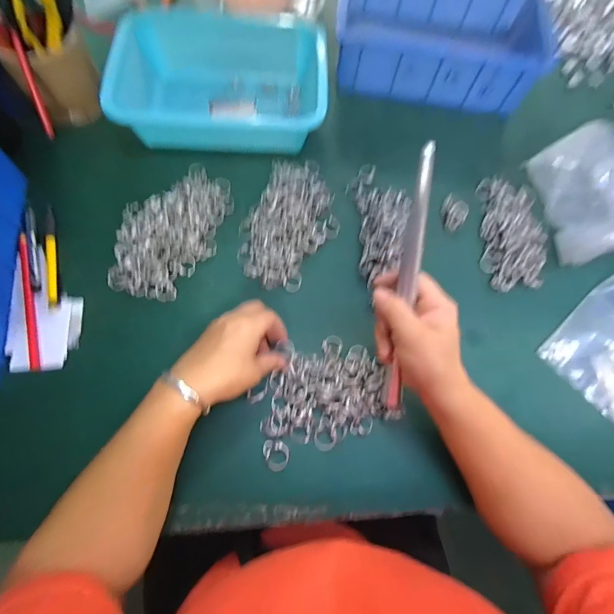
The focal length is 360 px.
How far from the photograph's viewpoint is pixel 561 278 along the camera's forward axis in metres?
0.452

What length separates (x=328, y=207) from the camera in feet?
1.527

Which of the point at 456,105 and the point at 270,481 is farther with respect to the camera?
the point at 456,105

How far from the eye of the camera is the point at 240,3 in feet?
1.745

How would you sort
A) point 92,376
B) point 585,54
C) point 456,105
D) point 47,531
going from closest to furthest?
1. point 47,531
2. point 92,376
3. point 456,105
4. point 585,54

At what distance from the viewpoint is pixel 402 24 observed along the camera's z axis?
61.0cm

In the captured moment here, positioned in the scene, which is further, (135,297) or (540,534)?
(135,297)

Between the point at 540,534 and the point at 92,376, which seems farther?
the point at 92,376

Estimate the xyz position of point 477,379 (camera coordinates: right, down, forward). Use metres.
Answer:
(0.198, 0.084, 0.414)

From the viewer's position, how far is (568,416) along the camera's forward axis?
0.393 metres

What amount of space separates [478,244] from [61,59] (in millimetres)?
566

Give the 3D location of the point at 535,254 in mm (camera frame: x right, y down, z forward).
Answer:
(285, -65, 445)

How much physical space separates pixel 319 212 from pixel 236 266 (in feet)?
0.416

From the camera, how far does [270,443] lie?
0.367m

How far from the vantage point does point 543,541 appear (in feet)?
0.953

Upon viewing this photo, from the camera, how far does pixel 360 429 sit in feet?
1.222

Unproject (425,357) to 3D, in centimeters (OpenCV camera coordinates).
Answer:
(10.0, 4.3, 30.0)

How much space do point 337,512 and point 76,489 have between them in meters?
0.230

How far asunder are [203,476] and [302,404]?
11.8 cm

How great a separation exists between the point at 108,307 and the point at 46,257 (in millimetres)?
100

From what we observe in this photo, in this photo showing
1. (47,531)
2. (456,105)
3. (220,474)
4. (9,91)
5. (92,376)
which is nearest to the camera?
(47,531)

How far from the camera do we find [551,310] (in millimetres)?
438

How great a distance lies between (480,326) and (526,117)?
35.1 centimetres
